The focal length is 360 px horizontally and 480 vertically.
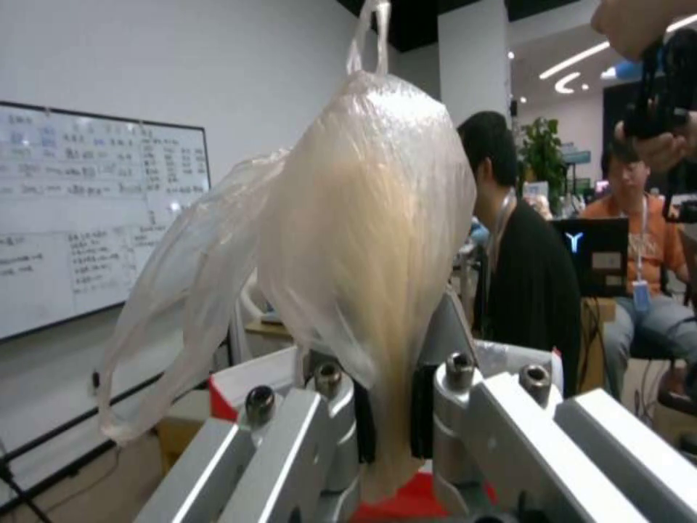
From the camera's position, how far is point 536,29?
5.107m

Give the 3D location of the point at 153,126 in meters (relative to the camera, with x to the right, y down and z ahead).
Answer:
(-1.330, -0.725, 2.397)

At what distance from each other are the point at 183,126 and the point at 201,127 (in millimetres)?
232

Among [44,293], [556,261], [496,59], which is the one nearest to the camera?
[556,261]

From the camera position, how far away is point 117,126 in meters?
2.185

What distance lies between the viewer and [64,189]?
6.341 feet

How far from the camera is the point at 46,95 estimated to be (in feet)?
6.414

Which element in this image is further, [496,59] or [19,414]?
[496,59]

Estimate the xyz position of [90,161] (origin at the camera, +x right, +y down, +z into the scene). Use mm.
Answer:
(-1512, -469, 2050)

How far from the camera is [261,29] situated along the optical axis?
3.405m

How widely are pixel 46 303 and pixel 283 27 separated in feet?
9.418

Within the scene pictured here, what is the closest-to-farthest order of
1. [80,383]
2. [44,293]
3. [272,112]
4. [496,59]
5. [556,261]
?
[556,261] < [44,293] < [80,383] < [272,112] < [496,59]

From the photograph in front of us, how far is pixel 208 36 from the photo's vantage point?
9.416 ft

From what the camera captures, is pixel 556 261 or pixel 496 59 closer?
pixel 556 261

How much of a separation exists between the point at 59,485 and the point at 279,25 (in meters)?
3.383

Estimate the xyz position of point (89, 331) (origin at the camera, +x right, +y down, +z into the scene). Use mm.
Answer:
(-1649, 304, 2235)

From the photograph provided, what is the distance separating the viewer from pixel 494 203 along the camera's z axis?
1.174 meters

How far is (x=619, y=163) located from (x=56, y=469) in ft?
11.376

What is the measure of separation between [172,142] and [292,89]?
1611 mm

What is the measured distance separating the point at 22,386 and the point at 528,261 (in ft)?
8.445

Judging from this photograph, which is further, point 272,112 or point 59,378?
point 272,112

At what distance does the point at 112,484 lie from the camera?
2038 millimetres

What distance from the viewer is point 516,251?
3.654 feet
